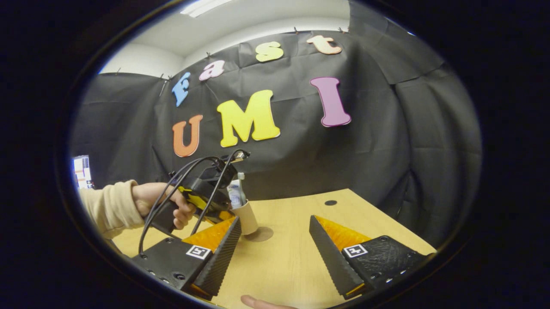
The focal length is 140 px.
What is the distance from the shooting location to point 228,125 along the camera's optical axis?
29.69 inches

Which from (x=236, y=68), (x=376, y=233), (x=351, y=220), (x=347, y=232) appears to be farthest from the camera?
(x=236, y=68)

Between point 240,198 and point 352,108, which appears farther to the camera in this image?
point 352,108

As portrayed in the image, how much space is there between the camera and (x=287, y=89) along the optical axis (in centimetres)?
66.6

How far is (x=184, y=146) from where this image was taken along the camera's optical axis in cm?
83.0

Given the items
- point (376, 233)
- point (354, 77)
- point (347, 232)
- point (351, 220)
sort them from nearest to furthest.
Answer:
1. point (347, 232)
2. point (376, 233)
3. point (351, 220)
4. point (354, 77)

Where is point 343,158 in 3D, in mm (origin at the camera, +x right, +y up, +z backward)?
(327, -2, -614)

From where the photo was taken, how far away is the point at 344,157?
612 mm

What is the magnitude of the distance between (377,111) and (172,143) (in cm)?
141.4

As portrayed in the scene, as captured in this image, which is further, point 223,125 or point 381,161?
point 223,125

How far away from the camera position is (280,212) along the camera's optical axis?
528 millimetres

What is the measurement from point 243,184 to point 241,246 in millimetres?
449

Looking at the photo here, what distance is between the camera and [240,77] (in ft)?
2.470

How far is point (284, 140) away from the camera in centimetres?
66.9

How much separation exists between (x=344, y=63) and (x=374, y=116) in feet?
1.342

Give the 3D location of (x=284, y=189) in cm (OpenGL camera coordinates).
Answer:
(4.2, -18.4, -70.0)

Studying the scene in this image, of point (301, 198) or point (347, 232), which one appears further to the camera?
point (301, 198)

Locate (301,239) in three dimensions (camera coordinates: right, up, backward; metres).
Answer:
(0.070, -0.261, -0.319)

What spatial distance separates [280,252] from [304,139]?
1.751 feet

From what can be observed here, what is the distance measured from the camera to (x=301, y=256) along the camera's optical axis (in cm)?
24.1

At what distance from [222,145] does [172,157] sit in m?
0.508

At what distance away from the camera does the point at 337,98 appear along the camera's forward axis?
1.892ft

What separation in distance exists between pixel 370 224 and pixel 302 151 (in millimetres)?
469
